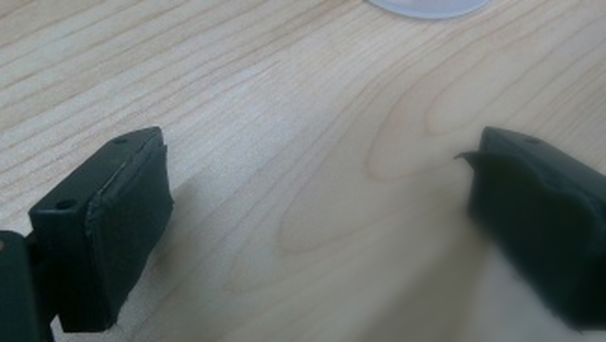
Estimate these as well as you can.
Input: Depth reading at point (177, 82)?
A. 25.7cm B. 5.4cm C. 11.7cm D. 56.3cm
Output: C.
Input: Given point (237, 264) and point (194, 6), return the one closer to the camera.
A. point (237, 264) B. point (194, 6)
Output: A.
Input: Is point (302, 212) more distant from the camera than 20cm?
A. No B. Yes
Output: A.
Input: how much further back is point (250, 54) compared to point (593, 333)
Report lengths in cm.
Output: 2.8cm.
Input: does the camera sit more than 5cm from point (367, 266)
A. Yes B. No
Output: A.
